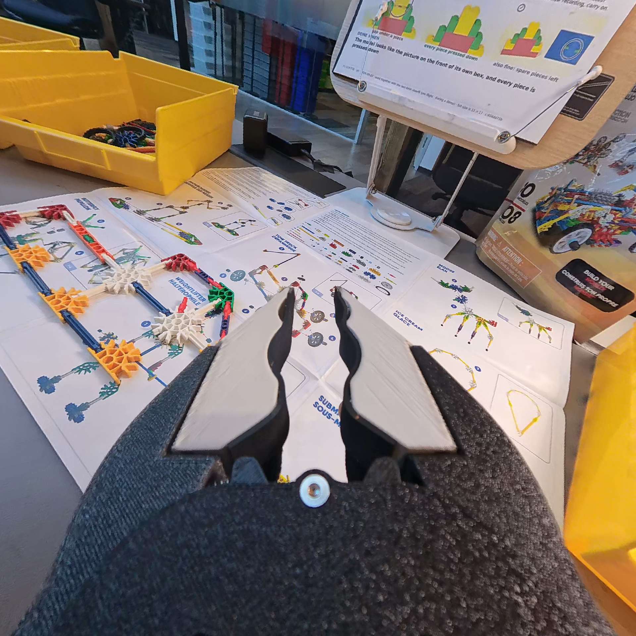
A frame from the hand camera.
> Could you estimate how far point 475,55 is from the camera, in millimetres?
305 millimetres.
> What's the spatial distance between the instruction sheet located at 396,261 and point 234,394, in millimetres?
344 millimetres.
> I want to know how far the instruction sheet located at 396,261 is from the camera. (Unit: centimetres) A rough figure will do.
38 centimetres.
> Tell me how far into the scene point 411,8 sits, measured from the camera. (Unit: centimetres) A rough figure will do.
32 centimetres.
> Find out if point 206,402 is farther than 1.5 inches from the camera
Yes.
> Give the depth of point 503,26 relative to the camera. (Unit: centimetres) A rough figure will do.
29 centimetres.
